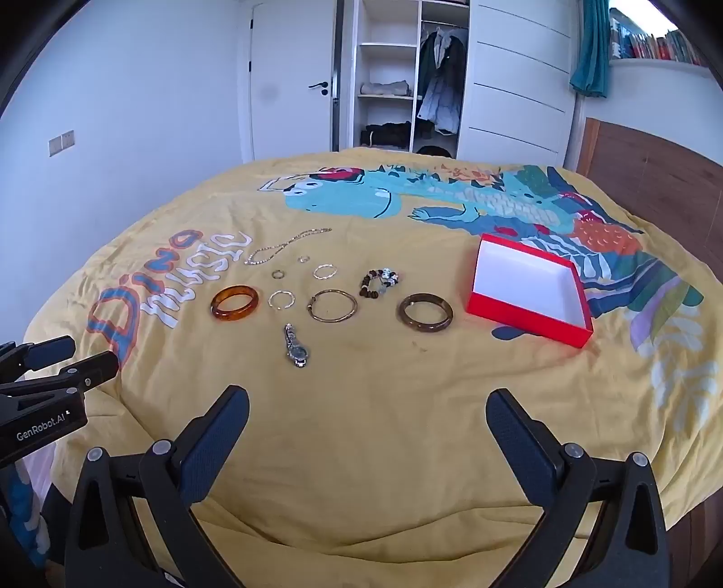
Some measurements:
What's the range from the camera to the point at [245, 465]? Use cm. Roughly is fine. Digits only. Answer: 21
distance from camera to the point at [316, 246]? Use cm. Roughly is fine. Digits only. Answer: 52
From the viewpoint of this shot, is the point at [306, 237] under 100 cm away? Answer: Yes
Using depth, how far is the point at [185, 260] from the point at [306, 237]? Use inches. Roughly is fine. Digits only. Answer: 10
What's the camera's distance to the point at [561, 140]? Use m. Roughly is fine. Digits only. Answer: 1.23
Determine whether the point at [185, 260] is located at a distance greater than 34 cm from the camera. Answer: Yes
